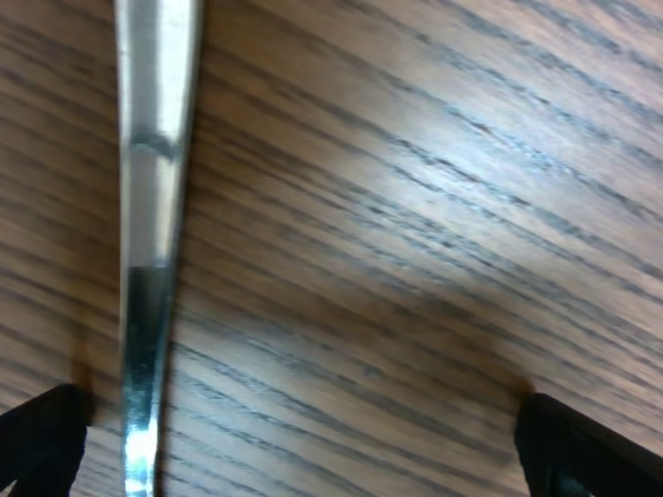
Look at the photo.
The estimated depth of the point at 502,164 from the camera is 0.084 m.
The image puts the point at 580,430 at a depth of 0.078 m.
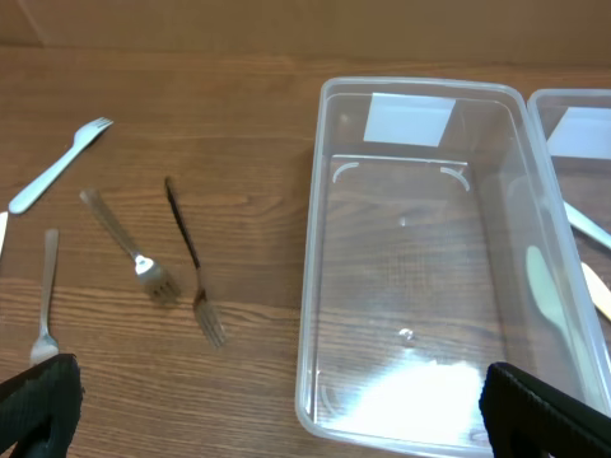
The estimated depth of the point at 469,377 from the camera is 0.347 m.
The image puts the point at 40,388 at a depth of 0.077 m.
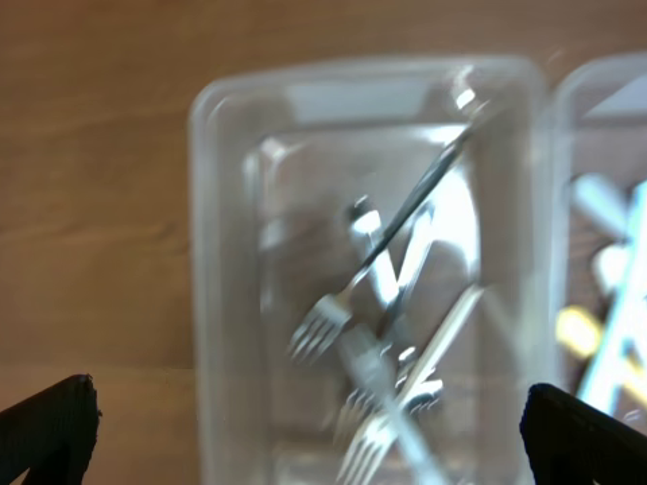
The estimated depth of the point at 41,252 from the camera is 0.366 m.
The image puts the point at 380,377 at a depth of 0.335 m.
